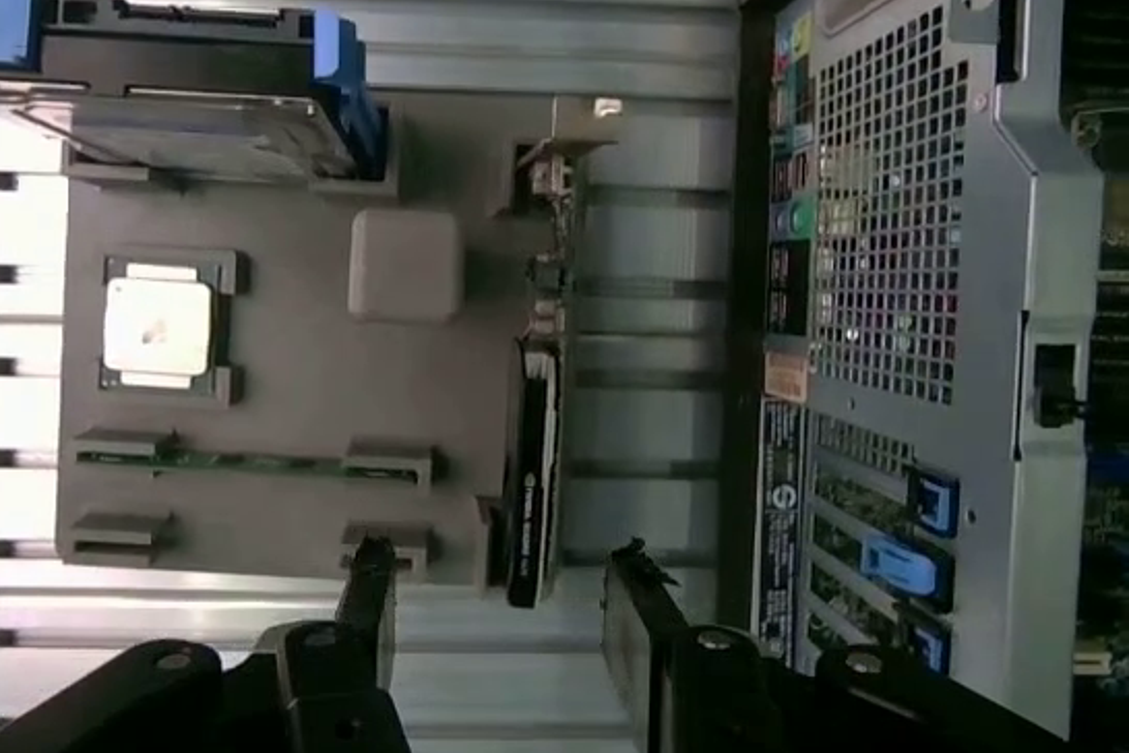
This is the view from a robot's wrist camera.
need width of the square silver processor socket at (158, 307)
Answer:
1.7 in
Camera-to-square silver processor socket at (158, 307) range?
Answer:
12.9 in
